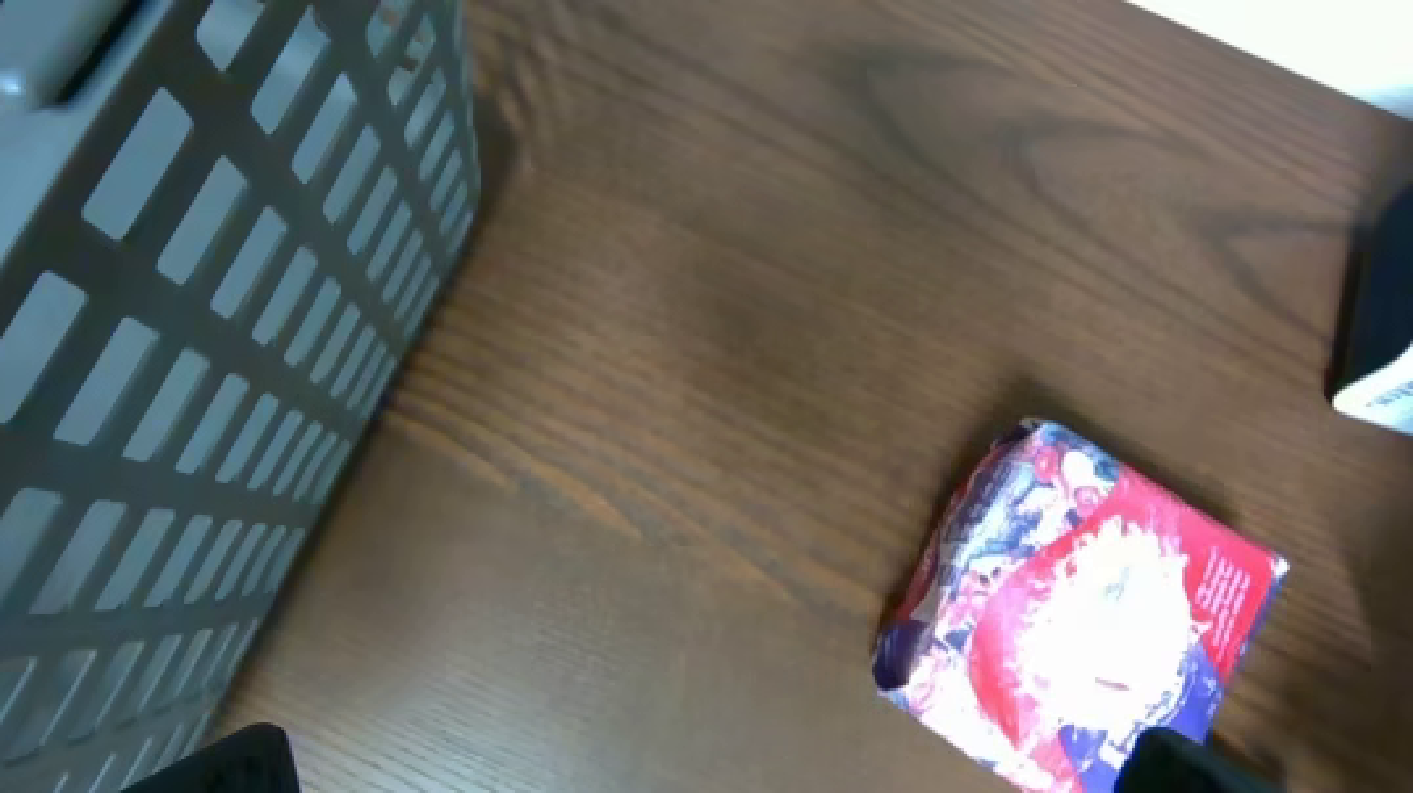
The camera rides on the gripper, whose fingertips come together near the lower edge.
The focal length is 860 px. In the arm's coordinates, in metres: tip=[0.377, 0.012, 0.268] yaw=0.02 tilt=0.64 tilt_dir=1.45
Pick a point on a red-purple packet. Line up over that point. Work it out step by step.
Red-purple packet: at (1080, 613)
Where the gripper would land: (633, 666)
Error right in the image ≈ 0.167 m
Error up in the image ≈ 0.024 m
Image right, in the arm's axes = (cos(yaw), sin(yaw)) = (cos(0.02), sin(0.02)) = (1.000, 0.020)
Image up, in the arm's axes = (-sin(yaw), cos(yaw)) = (-0.020, 1.000)
Move = error right * image right + error up * image up = 0.167 * (1.000, 0.020) + 0.024 * (-0.020, 1.000) = (0.167, 0.027) m
Target = tip + move = (0.377, 0.012) + (0.167, 0.027) = (0.544, 0.039) m
Distance to move = sqrt(0.167^2 + 0.027^2) = 0.169 m
Already lined up (within 0.02 m)? 0.169 >= 0.02, so no
